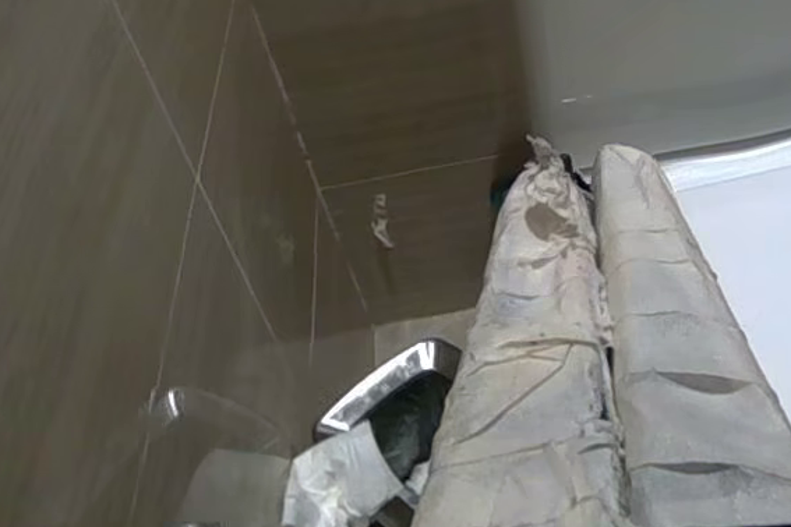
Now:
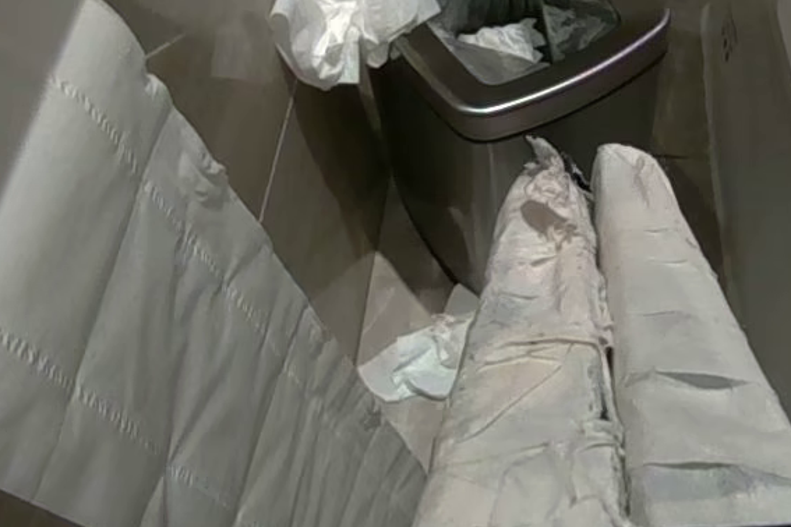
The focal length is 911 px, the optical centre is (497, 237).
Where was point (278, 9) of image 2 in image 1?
[286, 517]
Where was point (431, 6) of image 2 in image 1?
[395, 482]
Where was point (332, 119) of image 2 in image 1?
out of view
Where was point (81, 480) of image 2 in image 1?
out of view
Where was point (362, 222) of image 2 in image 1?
out of view
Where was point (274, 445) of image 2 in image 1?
out of view
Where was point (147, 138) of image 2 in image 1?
out of view
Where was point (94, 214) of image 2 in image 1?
out of view
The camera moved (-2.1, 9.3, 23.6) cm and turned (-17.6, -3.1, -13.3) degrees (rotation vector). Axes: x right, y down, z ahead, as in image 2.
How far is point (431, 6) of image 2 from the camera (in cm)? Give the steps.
Match in image 1: (395, 482)
Lens distortion: small
Without the rotation = (395, 482) rotated by (17.6, 3.1, 13.3) degrees = (427, 175)
Shift in y = 175 - 6 = 169 px
Pixels from centre = 175 - 237 = -62 px
Depth = (focal length · move down - pixels from centre · move ahead) / shift = (911 · 9.3 - (-62) · 23.6) / 169 = (8472.3 - (-1463.2)) / 169 = 9935.5 / 169 = 58.8 cm
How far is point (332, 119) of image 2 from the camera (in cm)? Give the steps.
Match in image 1: out of view, so can't triangulate
Depth ≈ 69.4 cm
